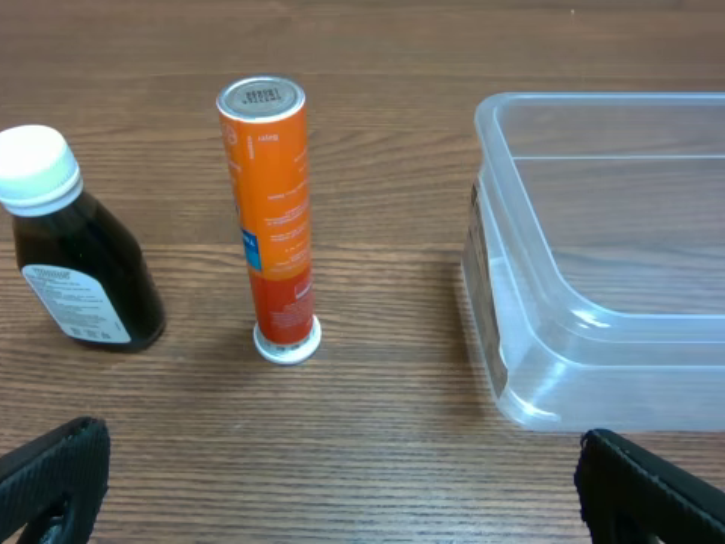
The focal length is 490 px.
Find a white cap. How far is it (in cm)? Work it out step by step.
Location: (26, 160)
Edges: (9, 129), (50, 211)
Size in pixels = sqrt((50 - 9)^2 + (211 - 129)^2) = 92 px
Real size: about 3.3 cm
Depth = focal length * real size / size in pixels = 490 * 3.3 / 92 = 17.6 cm
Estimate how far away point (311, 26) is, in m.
0.498
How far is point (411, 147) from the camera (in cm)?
36.6
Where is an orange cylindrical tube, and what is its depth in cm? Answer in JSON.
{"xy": [260, 103], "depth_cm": 14.9}
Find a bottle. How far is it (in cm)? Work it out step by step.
Location: (83, 269)
Edges: (22, 274), (109, 212)
Size in pixels = sqrt((109 - 22)^2 + (274 - 212)^2) = 107 px
Real size: about 4.5 cm
Depth = focal length * real size / size in pixels = 490 * 4.5 / 107 = 20.6 cm
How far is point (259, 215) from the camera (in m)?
0.172
